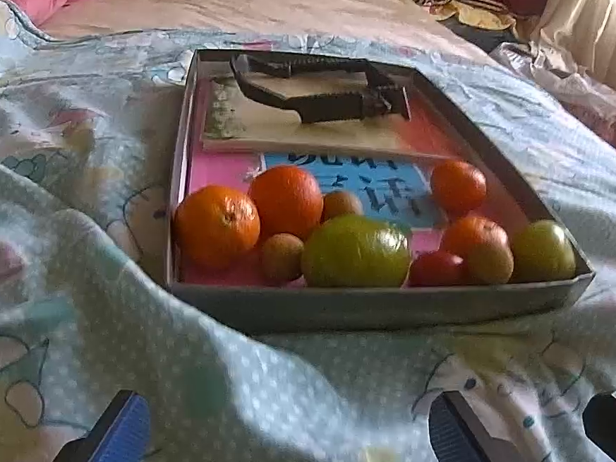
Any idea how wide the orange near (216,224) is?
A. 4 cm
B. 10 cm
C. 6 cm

A.

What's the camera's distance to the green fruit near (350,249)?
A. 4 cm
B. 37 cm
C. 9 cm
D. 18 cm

D.

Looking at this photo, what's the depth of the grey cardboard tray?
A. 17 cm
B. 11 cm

A.

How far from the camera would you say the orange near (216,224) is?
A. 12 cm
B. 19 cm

B.

